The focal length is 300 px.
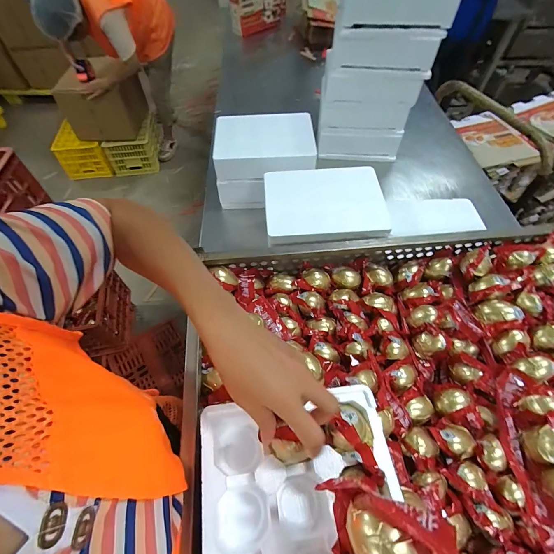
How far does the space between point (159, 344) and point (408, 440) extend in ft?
3.767

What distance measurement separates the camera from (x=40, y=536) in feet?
0.617

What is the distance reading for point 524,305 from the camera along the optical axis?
0.517 metres

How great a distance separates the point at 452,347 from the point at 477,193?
2.602 feet

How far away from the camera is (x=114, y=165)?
8.016ft

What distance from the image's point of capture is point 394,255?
0.618 m

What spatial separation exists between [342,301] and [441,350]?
7.56 inches

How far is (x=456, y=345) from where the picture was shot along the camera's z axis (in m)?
0.530

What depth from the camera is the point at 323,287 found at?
0.595m

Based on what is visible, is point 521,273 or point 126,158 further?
point 126,158

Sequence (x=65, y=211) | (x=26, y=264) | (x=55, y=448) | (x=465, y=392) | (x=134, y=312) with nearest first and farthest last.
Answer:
(x=55, y=448)
(x=26, y=264)
(x=65, y=211)
(x=465, y=392)
(x=134, y=312)

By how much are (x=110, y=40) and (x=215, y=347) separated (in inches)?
109.55

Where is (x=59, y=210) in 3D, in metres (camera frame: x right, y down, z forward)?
(-0.221, -0.067, 0.303)

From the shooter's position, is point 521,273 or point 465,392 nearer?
point 465,392

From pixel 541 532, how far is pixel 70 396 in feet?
1.942

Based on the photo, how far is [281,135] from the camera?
0.871 meters

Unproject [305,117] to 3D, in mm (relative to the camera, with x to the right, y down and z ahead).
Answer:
(83, -472, 875)

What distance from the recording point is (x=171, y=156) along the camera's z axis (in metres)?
2.565

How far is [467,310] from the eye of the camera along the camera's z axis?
1.774ft

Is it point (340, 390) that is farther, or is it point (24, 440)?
point (340, 390)

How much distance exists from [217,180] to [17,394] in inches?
28.82

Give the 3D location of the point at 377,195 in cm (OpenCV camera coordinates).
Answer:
(25.2, -20.5, 74.8)

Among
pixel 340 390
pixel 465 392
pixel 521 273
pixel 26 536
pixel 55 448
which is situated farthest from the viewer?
pixel 521 273
